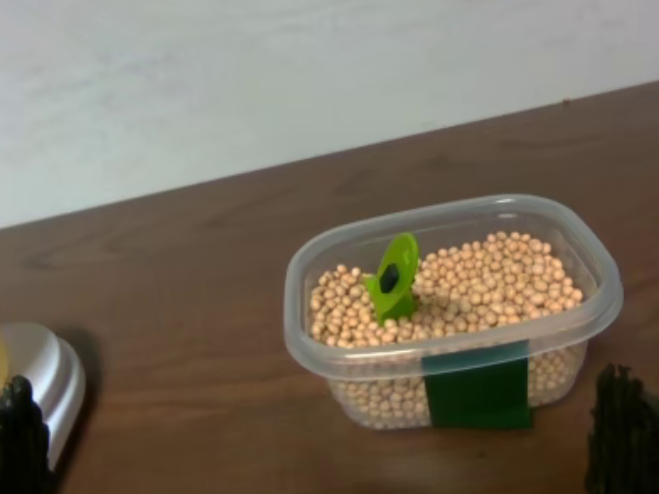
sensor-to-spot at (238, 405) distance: 33 centimeters
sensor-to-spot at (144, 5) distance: 52 centimeters
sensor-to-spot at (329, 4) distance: 53 centimeters
